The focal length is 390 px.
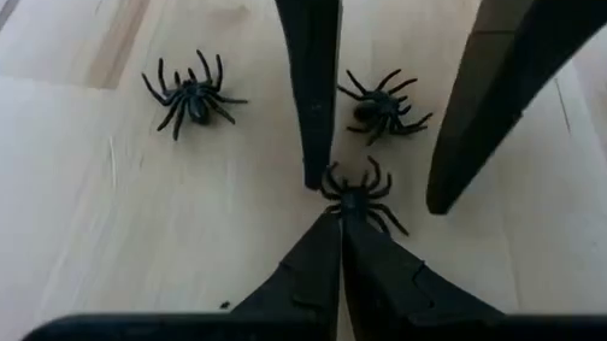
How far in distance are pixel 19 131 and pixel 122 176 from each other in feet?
0.114

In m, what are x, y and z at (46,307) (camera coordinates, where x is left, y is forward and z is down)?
(0.064, 0.097, 0.034)

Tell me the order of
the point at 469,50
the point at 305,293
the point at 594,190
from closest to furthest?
the point at 305,293
the point at 469,50
the point at 594,190

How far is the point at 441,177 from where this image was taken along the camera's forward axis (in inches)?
4.15

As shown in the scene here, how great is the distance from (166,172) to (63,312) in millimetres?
44

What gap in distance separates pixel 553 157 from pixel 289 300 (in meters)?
0.125

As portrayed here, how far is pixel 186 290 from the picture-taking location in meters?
0.103

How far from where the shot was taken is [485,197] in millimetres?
129

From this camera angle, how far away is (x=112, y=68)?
0.431 feet

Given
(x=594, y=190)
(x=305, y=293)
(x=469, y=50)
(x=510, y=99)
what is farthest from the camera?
(x=594, y=190)

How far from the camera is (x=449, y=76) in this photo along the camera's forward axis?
0.497 ft

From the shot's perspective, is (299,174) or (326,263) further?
(299,174)

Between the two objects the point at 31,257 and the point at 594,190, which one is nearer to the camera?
the point at 31,257

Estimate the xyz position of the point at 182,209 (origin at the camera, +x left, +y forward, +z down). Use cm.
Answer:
(3.5, 11.3, 1.1)

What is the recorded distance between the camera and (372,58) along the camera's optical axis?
0.150 m

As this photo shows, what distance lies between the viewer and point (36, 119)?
11.9cm

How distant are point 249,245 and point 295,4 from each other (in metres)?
0.065

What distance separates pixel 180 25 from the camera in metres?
0.144

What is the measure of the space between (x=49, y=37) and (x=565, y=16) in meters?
0.153

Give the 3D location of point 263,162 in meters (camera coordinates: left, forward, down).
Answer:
(0.013, 0.123, -0.003)

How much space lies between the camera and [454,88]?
0.116m

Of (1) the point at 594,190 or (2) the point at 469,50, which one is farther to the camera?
(1) the point at 594,190

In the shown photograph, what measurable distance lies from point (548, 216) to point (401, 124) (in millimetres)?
57
